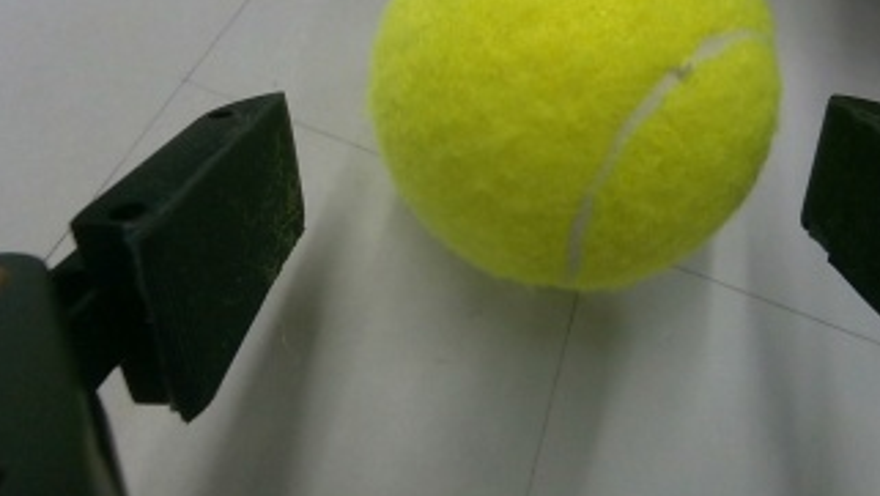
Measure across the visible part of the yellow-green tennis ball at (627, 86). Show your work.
Actual size: about 5.9 cm
Endpoints: (371, 86), (777, 86)
Apparent size = 777 - 371 = 406 px
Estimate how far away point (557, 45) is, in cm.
7.2
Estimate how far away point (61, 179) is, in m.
0.11
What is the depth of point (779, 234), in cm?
14.1
